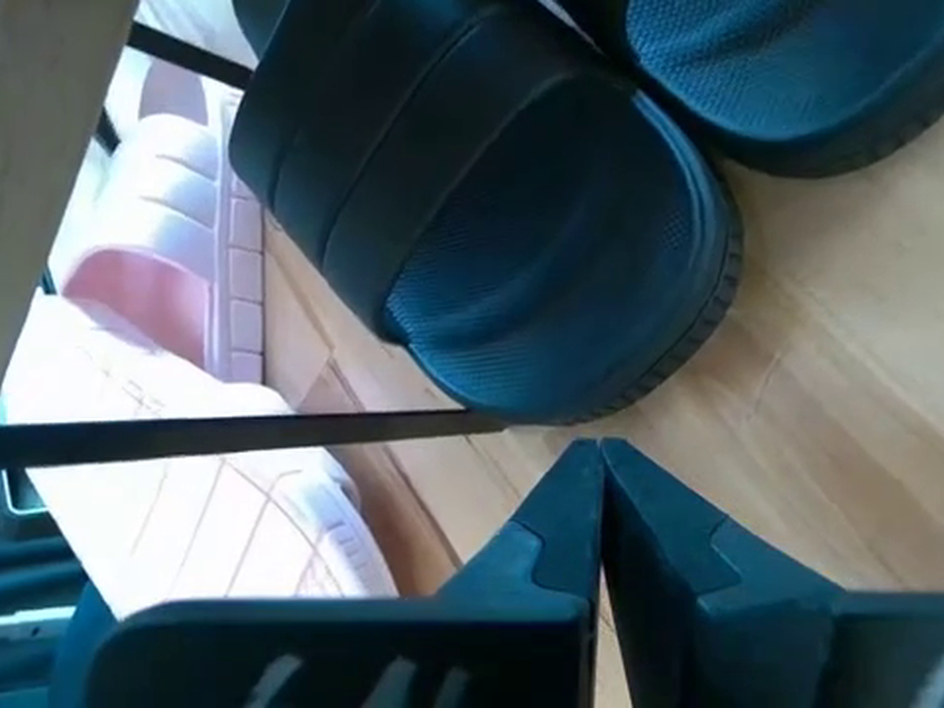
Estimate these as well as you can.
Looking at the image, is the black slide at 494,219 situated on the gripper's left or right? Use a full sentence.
Measured against the claw, the black slide at 494,219 lies left.
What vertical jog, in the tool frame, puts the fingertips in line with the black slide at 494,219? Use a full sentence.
For the arm to point straight at the black slide at 494,219, its up/down shift in the gripper frame is 1.3 in up.
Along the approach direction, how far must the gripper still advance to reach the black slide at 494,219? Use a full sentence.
The approach depth from the fingertips to the black slide at 494,219 is about 2.6 in.
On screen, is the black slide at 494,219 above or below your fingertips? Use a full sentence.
In the picture, the black slide at 494,219 is above the fingertips.
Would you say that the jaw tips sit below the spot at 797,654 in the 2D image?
No.
